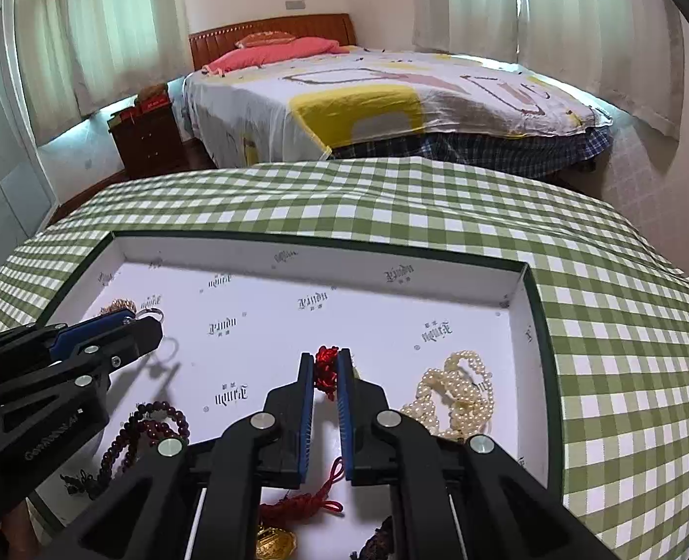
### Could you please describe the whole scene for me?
Black gripper arms reach over a shallow, open box holding several pieces of jewellery and red cord, set on a checked cloth. Behind it is a bedroom with a bed, a small wooden cabinet and curtained windows.

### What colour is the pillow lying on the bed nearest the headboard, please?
The pillow is a pinkish red.

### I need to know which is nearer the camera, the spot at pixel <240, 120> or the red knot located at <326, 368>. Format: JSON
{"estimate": "red knot located at <326, 368>"}

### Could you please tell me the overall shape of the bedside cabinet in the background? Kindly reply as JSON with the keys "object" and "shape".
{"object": "bedside cabinet", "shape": "boxy"}

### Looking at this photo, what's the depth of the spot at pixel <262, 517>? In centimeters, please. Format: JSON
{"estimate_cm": 9.1}

